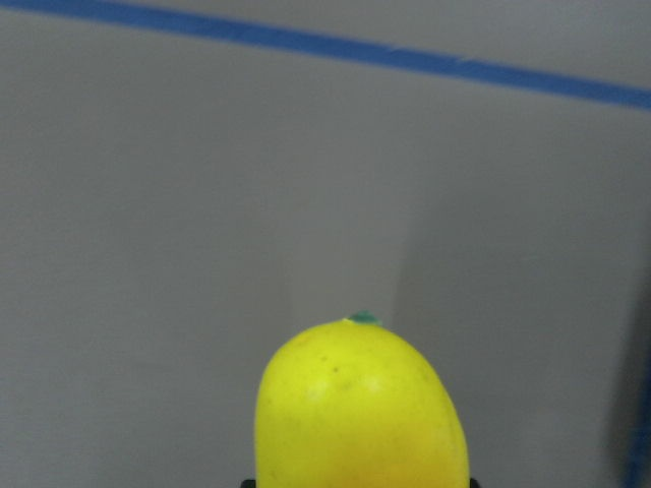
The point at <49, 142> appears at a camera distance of 20.8 cm.
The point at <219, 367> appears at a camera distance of 22.0 cm.
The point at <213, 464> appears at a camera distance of 22.3 cm.
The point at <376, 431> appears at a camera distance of 13.6 cm.
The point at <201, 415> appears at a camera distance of 22.1 cm.
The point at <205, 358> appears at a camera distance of 22.0 cm.
